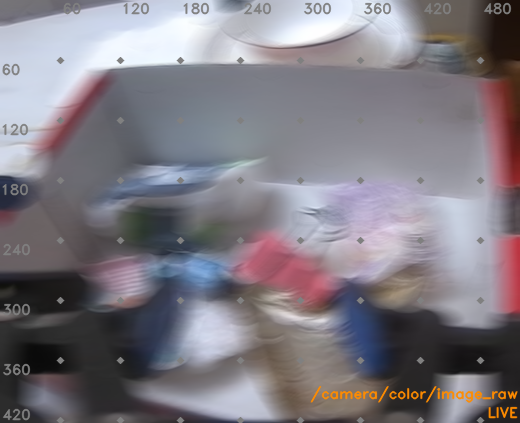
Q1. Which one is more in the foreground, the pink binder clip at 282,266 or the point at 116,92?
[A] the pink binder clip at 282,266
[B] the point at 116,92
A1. A

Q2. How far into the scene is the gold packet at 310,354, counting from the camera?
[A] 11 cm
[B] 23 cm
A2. B

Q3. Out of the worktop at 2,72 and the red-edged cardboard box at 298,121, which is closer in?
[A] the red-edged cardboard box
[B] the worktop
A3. A

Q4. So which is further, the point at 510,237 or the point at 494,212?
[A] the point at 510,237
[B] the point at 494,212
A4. B

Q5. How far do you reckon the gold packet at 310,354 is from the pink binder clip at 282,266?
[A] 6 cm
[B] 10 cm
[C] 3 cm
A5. A

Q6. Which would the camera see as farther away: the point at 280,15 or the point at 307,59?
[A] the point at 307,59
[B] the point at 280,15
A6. B

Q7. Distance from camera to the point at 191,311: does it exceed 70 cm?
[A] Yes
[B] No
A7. B

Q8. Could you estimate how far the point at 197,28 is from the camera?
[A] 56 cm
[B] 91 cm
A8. A

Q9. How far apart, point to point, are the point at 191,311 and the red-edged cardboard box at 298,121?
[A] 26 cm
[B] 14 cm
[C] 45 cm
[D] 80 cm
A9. B

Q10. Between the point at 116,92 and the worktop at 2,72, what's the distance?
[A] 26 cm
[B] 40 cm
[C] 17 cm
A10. B

